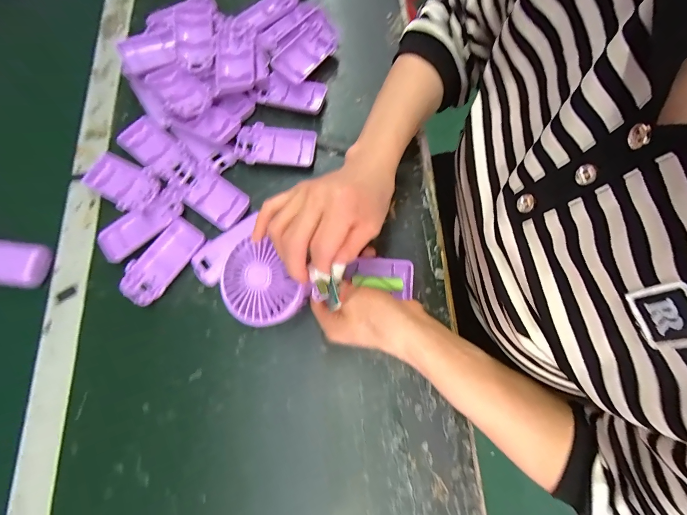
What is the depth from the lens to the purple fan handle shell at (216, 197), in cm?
36.8
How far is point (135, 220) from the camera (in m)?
0.353
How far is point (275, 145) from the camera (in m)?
0.376
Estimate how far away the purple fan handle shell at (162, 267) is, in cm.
34.7
